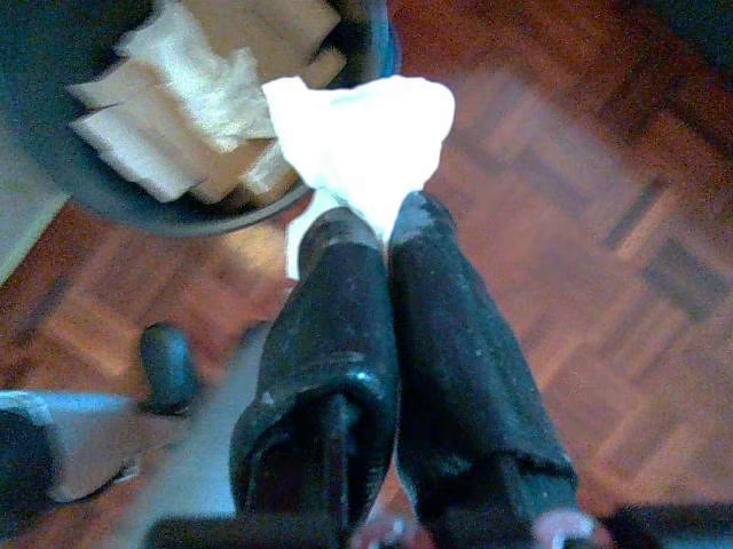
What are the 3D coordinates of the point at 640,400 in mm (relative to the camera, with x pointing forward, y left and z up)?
(693, -427, -203)

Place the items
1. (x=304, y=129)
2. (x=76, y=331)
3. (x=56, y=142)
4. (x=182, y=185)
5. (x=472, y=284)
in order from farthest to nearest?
(x=76, y=331) → (x=182, y=185) → (x=56, y=142) → (x=304, y=129) → (x=472, y=284)

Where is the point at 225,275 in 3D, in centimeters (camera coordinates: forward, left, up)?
(62.8, 18.6, -1.0)

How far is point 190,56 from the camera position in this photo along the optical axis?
447 mm

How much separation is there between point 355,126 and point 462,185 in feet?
1.916

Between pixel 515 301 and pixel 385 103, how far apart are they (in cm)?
61.9

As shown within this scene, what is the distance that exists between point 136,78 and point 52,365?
41.7 cm

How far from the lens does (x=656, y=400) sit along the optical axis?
69.6 cm

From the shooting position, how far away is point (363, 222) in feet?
0.251

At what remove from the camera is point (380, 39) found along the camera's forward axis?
37.5cm

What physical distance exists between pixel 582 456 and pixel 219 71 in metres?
0.719

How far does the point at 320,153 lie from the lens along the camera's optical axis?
3.45 inches

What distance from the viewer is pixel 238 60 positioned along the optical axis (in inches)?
17.57

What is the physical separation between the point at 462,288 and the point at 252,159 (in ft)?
1.431

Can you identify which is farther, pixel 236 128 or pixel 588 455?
pixel 588 455

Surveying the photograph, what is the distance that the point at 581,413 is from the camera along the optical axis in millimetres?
685

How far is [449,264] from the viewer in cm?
6.5

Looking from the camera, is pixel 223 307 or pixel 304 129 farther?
pixel 223 307

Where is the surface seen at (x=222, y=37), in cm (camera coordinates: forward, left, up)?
(44.1, 13.3, 22.3)

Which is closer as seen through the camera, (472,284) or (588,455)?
(472,284)

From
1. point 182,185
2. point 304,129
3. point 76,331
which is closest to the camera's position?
point 304,129

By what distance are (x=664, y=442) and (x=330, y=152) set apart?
0.830 m

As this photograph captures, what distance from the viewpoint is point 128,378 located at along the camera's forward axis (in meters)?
0.629
